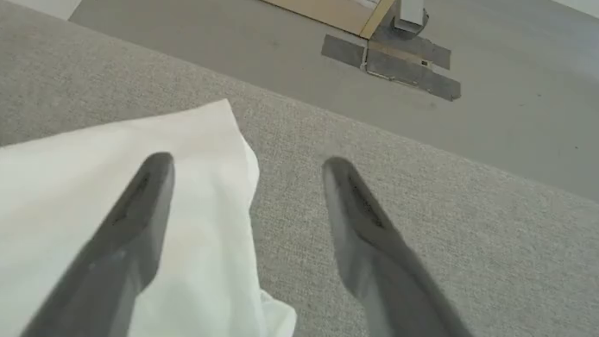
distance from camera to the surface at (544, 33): 886 millimeters
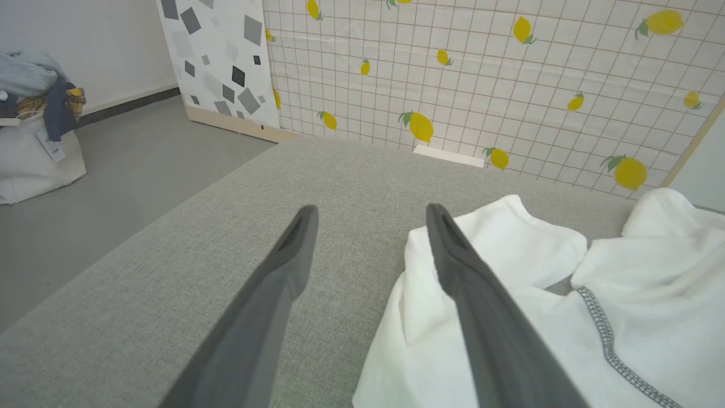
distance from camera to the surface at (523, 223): 265 millimeters
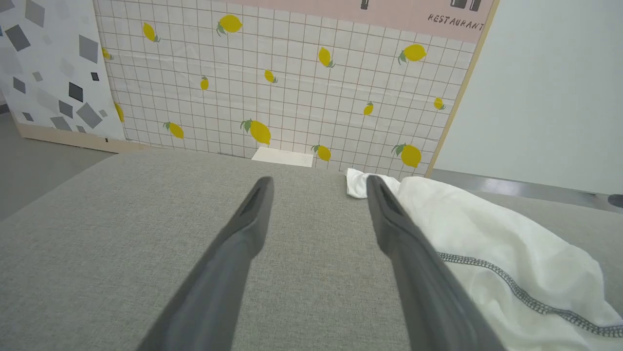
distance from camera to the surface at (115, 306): 185 millimeters
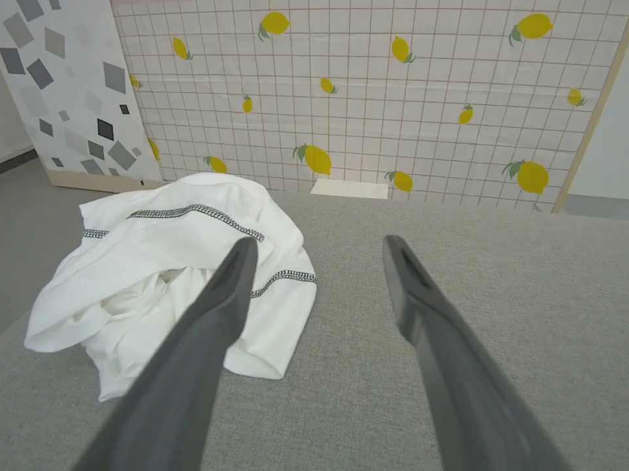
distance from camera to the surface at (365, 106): 851 millimeters
